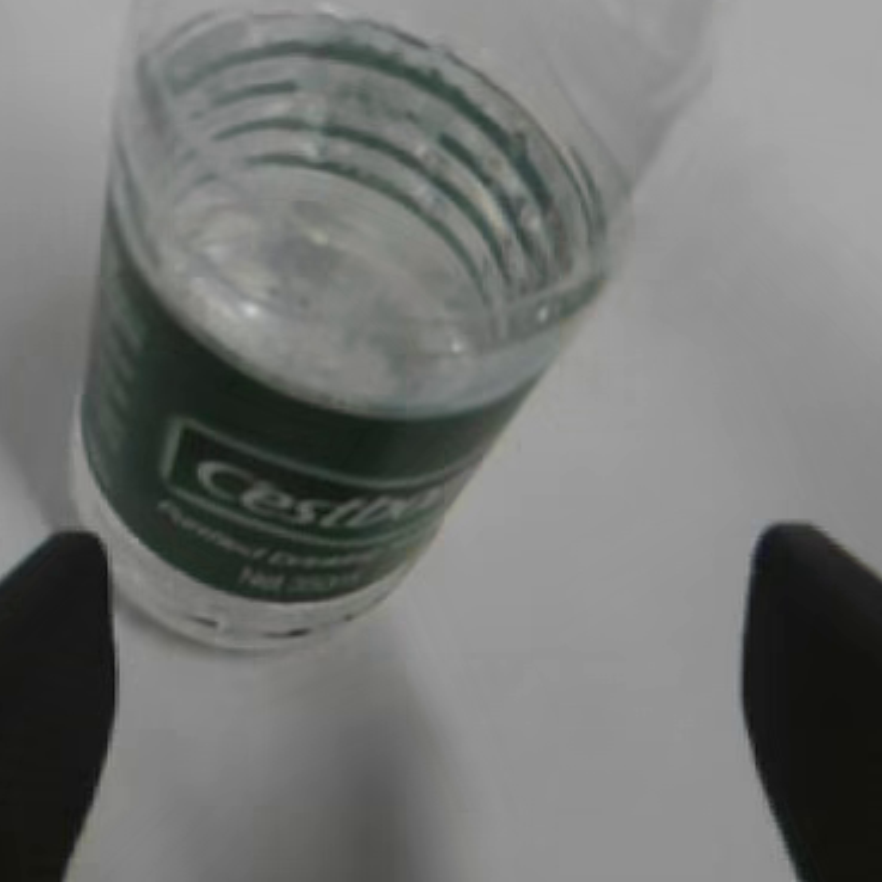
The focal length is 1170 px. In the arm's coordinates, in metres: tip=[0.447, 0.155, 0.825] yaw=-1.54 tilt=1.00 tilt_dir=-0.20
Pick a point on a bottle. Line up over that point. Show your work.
Bottle: at (266, 397)
Going straight down, the gripper lands at: (302, 711)
Error right in the image ≈ -0.022 m
Error up in the image ≈ 0.013 m
Image right, in the arm's axes = (cos(yaw), sin(yaw)) = (cos(-1.54), sin(-1.54)) = (0.031, -1.000)
Image up, in the arm's axes = (-sin(yaw), cos(yaw)) = (1.000, 0.031)
Move = error right × image right + error up × image up = -0.022 × (0.031, -1.000) + 0.013 × (1.000, 0.031) = (0.012, 0.022) m
New position = tip + move = (0.447, 0.155) + (0.012, 0.022) = (0.459, 0.177) m
Distance to move = √(0.012² + 0.022²) = 0.025 m
Lined up before the move (within 0.02 m)? 0.025 ≥ 0.02, so no
